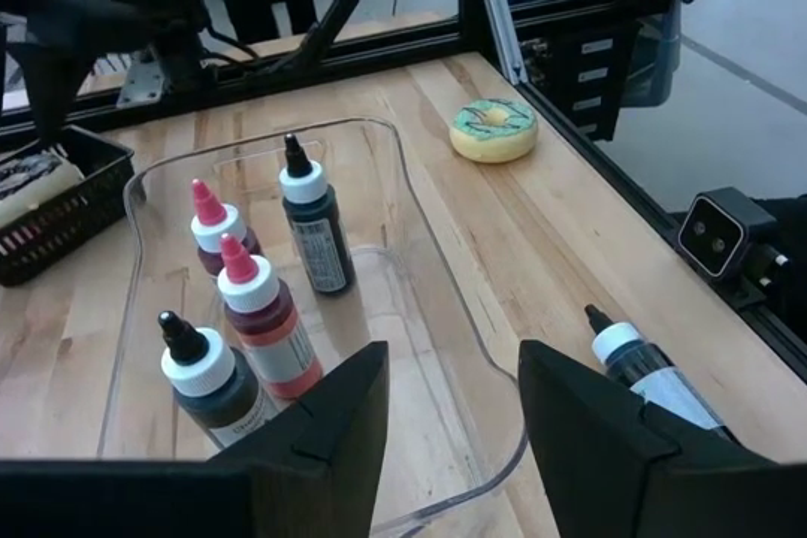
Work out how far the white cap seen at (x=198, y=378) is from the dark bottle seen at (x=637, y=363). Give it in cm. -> 22 centimeters
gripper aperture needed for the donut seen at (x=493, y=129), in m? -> 0.08 meters
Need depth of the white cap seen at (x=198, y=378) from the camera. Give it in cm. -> 21 centimeters
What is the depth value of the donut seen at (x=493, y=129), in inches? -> 17 inches
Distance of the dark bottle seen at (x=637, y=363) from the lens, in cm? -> 26 centimeters
